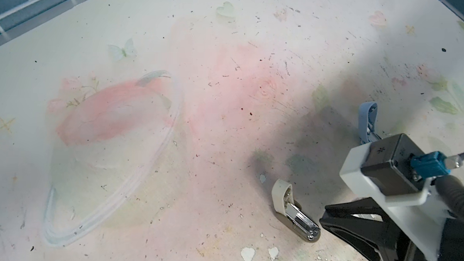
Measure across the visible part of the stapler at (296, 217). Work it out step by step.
Physical size ≈ 8.9 cm
Opposite edges: (274, 184), (312, 241)
Apparent size = √((312 - 274)² + (241 - 184)²) = 69 px
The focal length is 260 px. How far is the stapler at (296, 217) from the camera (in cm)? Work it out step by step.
Distance from the camera = focal length × physical size / apparent size = 260 × 8.9 / 69 = 33.5 cm
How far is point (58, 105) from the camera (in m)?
0.382
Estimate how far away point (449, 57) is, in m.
0.486
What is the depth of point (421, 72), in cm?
46.9
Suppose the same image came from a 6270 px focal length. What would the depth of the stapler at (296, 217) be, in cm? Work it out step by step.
Distance from the camera = focal length × physical size / apparent size = 6270 × 8.9 / 69 = 808.7 cm
